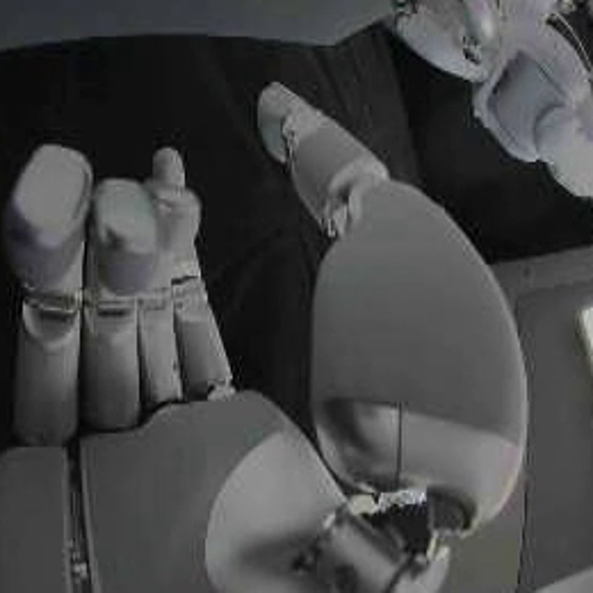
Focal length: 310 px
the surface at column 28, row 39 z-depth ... 15.8 cm
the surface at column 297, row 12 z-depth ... 44.1 cm
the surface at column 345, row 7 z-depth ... 50.7 cm
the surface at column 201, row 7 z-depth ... 28.8 cm
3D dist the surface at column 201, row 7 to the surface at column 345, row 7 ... 36.2 cm
